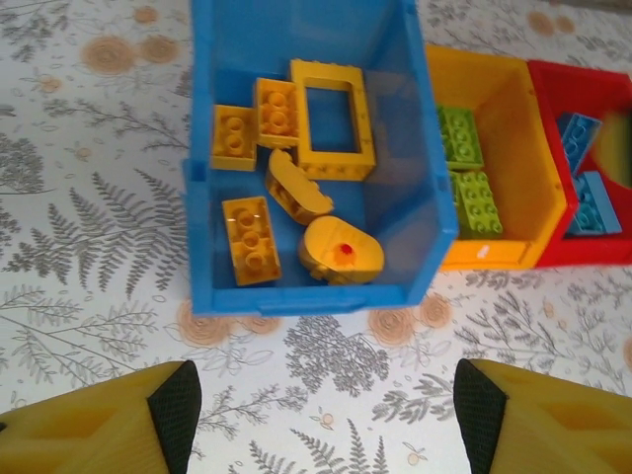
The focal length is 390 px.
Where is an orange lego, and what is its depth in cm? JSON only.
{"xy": [247, 216], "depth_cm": 28.8}
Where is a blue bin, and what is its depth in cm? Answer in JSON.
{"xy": [249, 39], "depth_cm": 31.6}
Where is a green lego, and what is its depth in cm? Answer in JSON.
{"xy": [459, 137], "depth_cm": 37.0}
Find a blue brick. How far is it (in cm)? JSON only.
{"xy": [578, 128], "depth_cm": 36.9}
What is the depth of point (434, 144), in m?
0.240
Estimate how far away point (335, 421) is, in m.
0.283
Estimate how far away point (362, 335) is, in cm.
30.8
